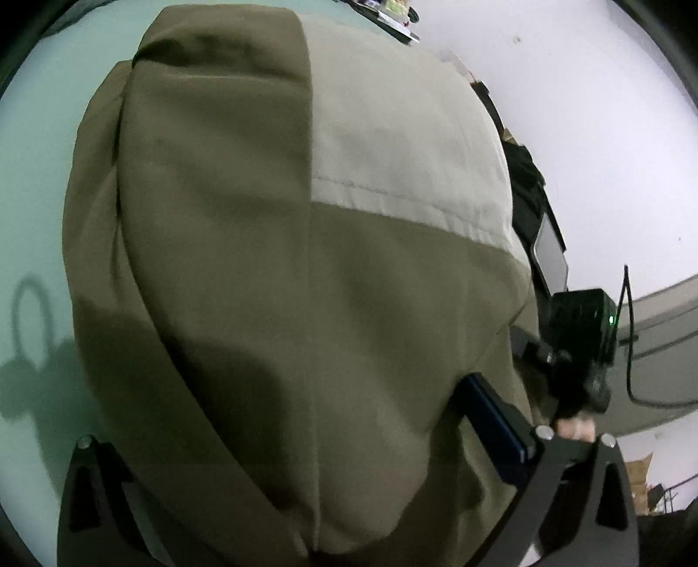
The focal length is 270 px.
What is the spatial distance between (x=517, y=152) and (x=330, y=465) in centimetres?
73.0

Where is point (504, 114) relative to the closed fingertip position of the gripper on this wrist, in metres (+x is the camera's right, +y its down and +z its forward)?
(1.468, -1.733, 1.607)

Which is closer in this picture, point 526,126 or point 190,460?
point 190,460

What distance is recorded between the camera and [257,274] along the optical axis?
0.09 metres

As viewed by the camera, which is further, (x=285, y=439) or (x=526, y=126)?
(x=526, y=126)

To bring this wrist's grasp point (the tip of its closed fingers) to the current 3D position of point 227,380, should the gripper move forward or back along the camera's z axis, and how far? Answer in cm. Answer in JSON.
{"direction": "back", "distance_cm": 5.2}

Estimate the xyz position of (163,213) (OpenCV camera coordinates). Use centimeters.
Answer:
(-6.6, -3.1, 7.7)

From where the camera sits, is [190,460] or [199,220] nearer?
[190,460]

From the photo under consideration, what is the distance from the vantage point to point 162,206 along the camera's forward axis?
3.03 inches

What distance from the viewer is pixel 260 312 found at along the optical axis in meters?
0.09

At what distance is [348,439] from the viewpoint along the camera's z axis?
0.10 metres

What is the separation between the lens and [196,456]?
2.51 inches

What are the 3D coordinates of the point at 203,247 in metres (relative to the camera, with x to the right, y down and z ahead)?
(-0.050, -0.017, 0.083)

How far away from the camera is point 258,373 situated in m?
0.08

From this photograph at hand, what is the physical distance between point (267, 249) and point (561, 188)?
2380mm

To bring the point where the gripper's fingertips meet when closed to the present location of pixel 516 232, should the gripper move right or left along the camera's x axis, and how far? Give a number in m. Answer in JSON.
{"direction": "right", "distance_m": 0.373}

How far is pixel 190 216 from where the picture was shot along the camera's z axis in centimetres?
8.2

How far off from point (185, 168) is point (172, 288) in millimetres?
48

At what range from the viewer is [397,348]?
12.1 centimetres

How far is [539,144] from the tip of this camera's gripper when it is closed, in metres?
2.54

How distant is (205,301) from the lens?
8.0 centimetres

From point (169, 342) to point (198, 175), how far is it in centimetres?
6.3

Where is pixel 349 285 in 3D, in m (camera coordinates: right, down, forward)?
(0.001, -0.005, 0.115)

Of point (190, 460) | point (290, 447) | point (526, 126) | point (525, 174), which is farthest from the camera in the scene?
point (526, 126)

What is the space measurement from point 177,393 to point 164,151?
0.303 ft

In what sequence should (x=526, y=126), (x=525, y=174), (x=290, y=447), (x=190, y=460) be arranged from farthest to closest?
(x=526, y=126)
(x=525, y=174)
(x=290, y=447)
(x=190, y=460)

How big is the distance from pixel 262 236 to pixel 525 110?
2756 millimetres
